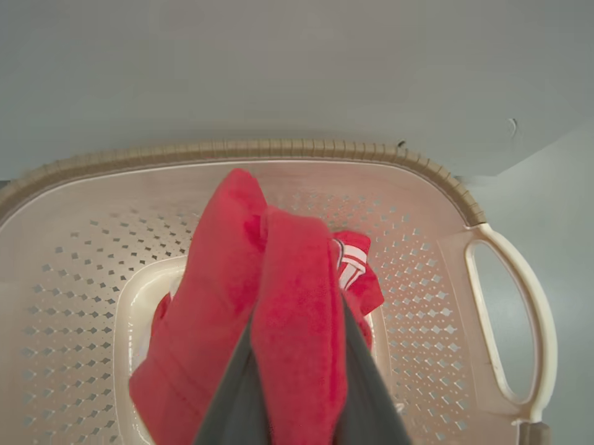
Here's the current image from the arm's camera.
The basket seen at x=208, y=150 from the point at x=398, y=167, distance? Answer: 0.112 metres
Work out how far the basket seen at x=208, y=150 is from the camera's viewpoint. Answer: 0.172 metres
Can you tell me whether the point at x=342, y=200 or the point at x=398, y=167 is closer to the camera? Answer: the point at x=398, y=167
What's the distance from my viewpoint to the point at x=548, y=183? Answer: 0.406 metres
